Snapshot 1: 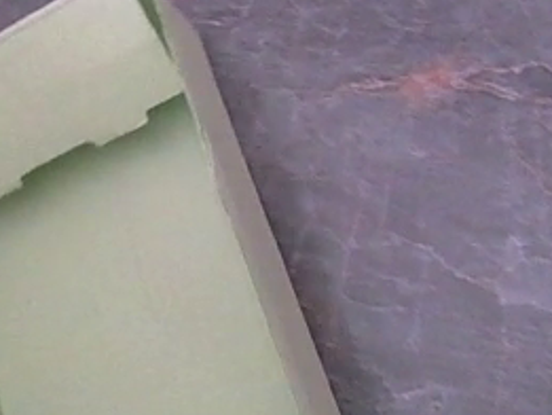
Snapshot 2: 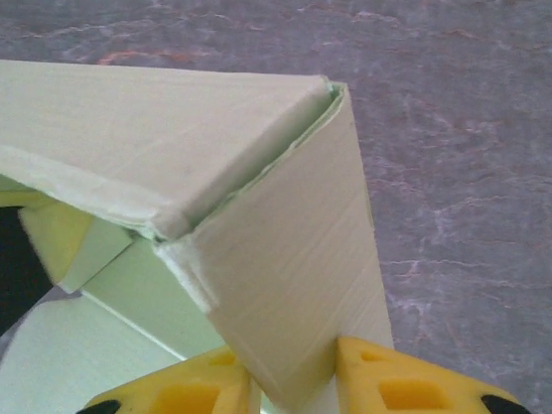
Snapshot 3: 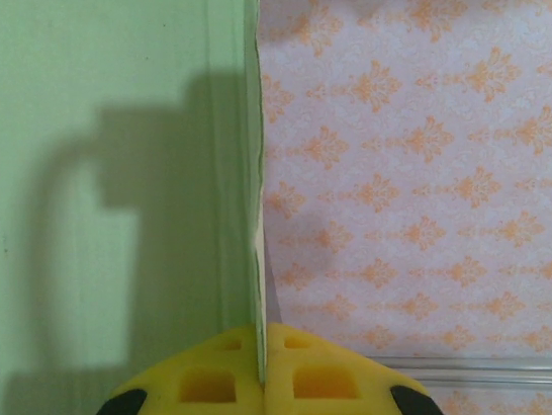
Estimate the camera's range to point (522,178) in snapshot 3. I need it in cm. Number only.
49.4
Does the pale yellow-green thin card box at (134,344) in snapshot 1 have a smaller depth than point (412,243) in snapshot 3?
Yep
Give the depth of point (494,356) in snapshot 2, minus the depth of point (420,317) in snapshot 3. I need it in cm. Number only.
-37.0
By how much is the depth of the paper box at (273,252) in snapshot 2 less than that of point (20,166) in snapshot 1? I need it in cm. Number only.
17.6
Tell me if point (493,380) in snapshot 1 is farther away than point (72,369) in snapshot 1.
Nope
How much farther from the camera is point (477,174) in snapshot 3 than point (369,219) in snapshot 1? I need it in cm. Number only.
27.0
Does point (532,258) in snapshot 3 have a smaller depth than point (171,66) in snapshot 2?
Nope
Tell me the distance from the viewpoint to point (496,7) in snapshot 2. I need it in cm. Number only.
33.2
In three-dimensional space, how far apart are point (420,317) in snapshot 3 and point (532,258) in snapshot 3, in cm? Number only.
18.5
